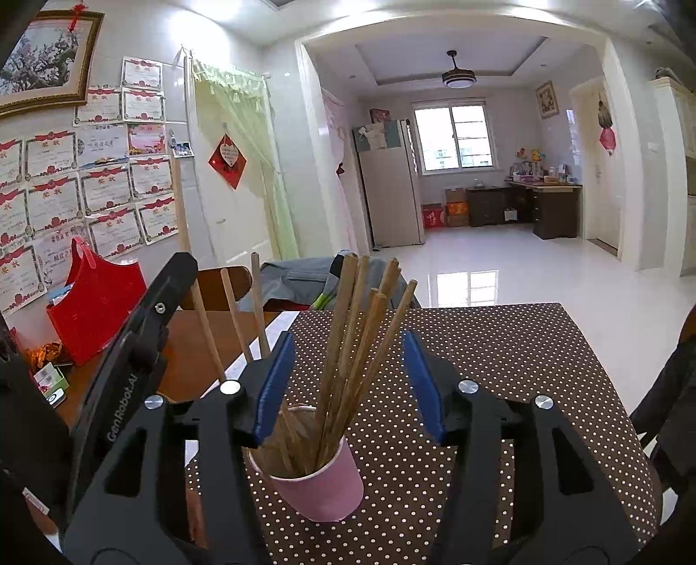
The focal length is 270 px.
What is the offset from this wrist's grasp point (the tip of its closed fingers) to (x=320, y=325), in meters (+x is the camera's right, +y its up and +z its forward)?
(-0.059, -0.082, 0.436)

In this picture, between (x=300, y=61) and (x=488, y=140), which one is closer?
(x=300, y=61)

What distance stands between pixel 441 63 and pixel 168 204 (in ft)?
12.245

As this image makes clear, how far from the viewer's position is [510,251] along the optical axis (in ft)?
8.838

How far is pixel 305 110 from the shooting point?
1954 millimetres

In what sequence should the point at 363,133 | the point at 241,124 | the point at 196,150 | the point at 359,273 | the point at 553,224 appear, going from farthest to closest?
the point at 363,133 → the point at 553,224 → the point at 241,124 → the point at 196,150 → the point at 359,273

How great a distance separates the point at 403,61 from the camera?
2759 millimetres

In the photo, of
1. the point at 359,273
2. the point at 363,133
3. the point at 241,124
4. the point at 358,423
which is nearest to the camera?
the point at 359,273

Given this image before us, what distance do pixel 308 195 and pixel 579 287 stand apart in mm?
2437

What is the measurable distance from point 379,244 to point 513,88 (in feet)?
11.774

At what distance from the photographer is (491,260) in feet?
8.483

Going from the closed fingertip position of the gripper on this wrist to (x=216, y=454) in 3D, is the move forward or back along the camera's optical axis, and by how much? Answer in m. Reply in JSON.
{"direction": "back", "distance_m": 0.080}

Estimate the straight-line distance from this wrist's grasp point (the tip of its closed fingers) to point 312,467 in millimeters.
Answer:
120

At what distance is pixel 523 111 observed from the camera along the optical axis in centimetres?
316.4

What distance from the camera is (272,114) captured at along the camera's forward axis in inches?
79.48

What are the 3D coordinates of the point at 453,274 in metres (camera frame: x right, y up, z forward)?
(1.014, -0.042, 2.468)

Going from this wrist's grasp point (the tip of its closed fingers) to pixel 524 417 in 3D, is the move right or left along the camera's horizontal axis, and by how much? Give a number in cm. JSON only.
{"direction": "right", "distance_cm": 5.3}

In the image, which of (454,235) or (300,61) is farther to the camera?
(454,235)

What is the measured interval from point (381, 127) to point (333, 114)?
2.796 feet

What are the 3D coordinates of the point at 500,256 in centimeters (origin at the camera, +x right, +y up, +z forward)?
(165.3, 14.1, 260.2)

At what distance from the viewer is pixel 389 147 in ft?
10.651

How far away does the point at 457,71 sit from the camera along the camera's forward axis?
7.971ft

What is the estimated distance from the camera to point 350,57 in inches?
97.04

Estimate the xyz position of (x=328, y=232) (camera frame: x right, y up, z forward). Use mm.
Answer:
(-164, 313, 2279)

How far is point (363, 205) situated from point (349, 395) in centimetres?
354.7

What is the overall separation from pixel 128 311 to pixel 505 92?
5164mm

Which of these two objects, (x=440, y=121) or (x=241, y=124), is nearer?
(x=241, y=124)
